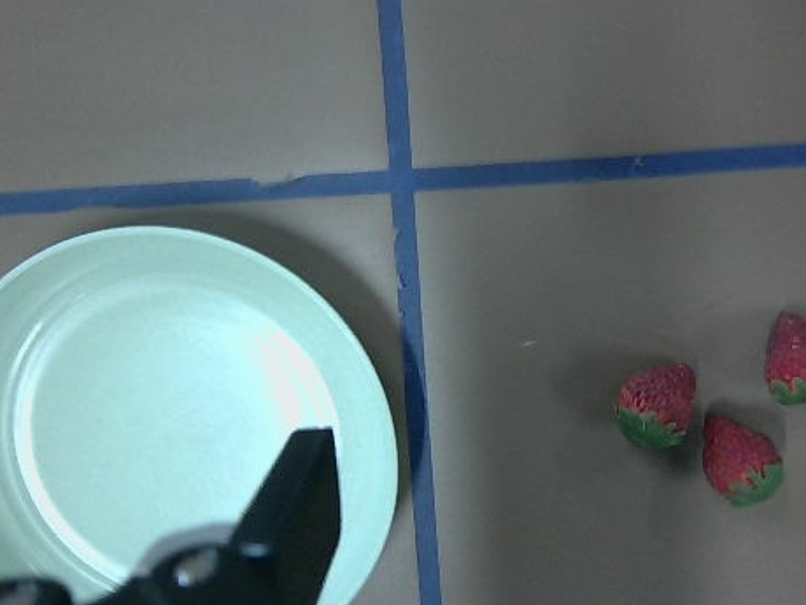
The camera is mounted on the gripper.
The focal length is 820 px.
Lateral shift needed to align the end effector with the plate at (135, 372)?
left by 18.2 centimetres
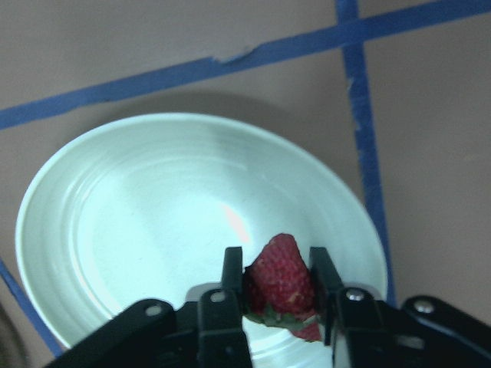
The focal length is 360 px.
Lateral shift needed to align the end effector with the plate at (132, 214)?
left by 7.8 centimetres
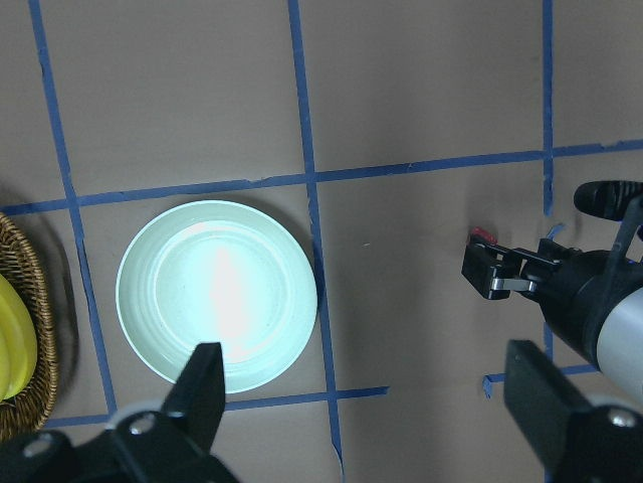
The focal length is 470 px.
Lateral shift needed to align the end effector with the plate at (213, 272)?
left by 13.6 centimetres
